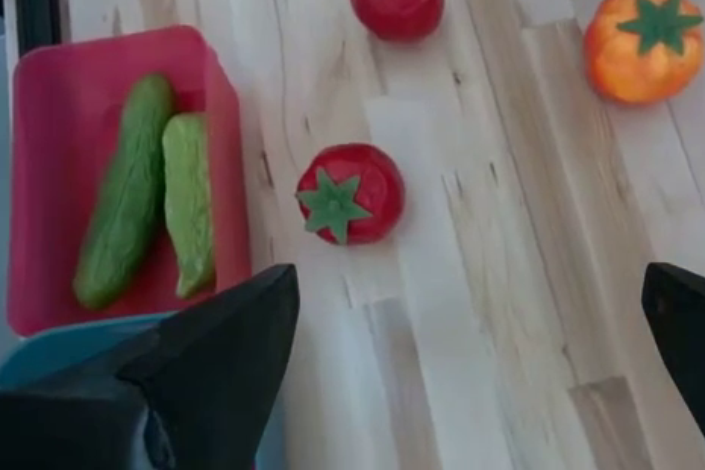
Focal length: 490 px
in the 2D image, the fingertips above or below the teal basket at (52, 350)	above
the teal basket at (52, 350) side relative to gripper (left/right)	left
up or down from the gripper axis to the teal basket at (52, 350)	down
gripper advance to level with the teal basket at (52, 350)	133 mm
